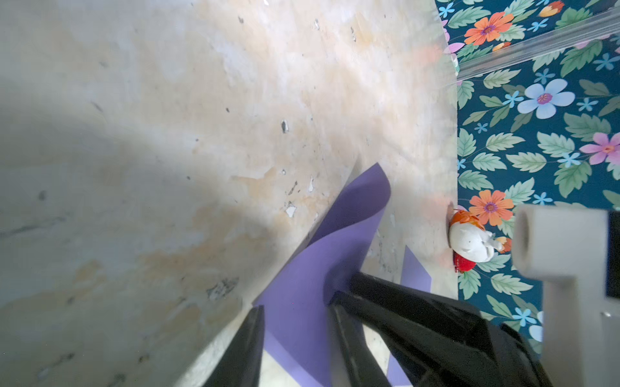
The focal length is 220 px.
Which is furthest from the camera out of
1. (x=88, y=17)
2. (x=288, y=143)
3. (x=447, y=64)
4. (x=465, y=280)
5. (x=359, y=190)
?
(x=465, y=280)

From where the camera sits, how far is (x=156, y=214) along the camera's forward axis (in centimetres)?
8.2

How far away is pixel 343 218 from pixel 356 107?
0.317 ft

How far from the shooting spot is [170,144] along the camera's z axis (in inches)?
3.39

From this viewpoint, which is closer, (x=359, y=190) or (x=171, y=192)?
(x=171, y=192)

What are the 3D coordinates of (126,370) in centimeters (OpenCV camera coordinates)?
(-6.0, 5.7, 7.4)

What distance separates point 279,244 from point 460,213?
0.503m

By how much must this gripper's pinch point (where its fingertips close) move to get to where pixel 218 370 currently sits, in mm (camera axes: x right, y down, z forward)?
(-24, -3, -33)

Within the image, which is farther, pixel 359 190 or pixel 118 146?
pixel 359 190

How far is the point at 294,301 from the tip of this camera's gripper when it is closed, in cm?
2.9

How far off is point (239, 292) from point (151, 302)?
3.6 cm

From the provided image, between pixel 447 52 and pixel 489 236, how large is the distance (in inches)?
16.69

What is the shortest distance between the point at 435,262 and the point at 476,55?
1.868 feet

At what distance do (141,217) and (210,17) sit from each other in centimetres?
8.8

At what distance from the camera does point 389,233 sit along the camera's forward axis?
9.17 inches

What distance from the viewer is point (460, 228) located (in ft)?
1.466

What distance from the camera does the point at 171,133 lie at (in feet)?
0.283

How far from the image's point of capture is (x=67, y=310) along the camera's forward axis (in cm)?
6.5

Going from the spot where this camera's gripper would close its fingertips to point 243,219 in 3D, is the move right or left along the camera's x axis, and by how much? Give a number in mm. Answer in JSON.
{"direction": "left", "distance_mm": 29}

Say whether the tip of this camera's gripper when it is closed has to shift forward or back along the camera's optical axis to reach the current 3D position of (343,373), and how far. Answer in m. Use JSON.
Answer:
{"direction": "back", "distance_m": 0.022}

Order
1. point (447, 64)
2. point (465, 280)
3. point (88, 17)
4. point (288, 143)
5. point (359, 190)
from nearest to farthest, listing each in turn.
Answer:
1. point (88, 17)
2. point (288, 143)
3. point (359, 190)
4. point (447, 64)
5. point (465, 280)

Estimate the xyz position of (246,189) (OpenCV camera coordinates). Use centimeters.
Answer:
(-2.8, -0.2, 10.9)

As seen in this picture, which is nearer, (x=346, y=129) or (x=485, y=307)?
(x=346, y=129)

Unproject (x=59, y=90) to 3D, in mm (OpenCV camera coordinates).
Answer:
(-73, -30, 65)

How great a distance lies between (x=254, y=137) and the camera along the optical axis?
0.114 metres

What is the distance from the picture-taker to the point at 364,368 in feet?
0.204

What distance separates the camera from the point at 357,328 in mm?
146
